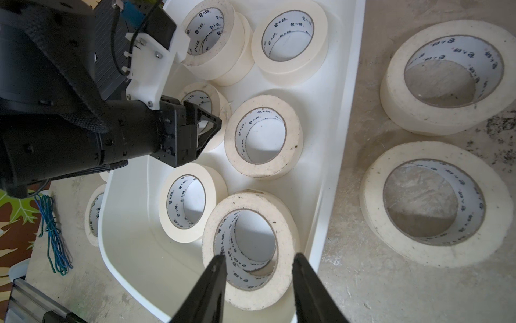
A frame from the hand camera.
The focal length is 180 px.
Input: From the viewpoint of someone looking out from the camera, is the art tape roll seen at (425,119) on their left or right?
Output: right
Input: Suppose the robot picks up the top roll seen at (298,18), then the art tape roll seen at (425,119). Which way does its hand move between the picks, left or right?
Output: right
